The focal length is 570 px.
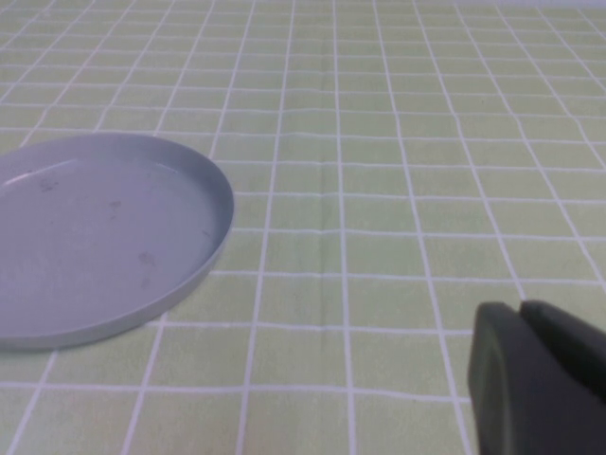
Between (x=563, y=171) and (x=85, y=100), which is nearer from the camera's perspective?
(x=563, y=171)

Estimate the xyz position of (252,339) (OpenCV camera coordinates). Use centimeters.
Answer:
(-2.2, 5.6, 29.9)

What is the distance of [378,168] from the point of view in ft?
1.432

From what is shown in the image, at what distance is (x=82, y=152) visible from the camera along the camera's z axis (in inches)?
16.67

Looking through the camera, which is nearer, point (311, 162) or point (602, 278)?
point (602, 278)

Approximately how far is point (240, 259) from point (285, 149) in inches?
5.51

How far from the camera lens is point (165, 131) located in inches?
18.96

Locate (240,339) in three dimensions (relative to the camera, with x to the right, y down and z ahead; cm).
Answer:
(-2.8, 5.6, 29.9)

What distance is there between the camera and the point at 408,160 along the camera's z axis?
0.447 meters

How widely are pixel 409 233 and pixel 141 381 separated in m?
0.192

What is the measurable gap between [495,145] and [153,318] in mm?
313

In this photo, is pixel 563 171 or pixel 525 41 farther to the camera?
pixel 525 41

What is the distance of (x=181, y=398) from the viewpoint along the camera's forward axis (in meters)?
0.270

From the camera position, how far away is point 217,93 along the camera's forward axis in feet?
1.772

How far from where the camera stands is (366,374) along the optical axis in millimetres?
285

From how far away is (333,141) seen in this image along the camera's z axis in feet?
1.540

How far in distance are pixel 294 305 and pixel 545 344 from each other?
0.747ft
